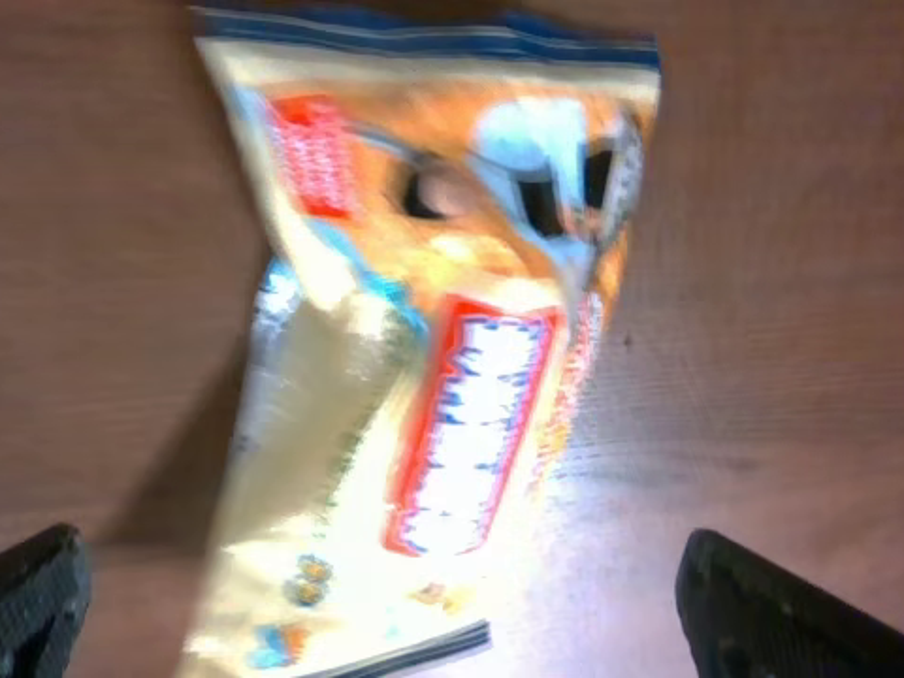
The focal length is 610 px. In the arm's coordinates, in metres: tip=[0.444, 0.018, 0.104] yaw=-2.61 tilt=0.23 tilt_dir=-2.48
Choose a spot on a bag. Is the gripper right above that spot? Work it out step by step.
Bag: pixel (443, 140)
Going straight down, the gripper lands at: (306, 323)
Error right in the image ≈ 0.039 m
Error up in the image ≈ 0.054 m
Image right, in the arm's axes = (cos(yaw), sin(yaw)) = (cos(-2.61), sin(-2.61)) = (-0.862, -0.507)
Image up, in the arm's axes = (-sin(yaw), cos(yaw)) = (0.507, -0.862)
Move = error right × image right + error up × image up = 0.039 × (-0.862, -0.507) + 0.054 × (0.507, -0.862) = (-0.006, -0.066) m
Goal = tip + move = (0.444, 0.018) + (-0.006, -0.066) = (0.438, -0.048) m
Distance to move = √((-0.006)² + (-0.066)²) = 0.066 m
Lined up (within 0.02 m)? 0.066 ≥ 0.02, so no
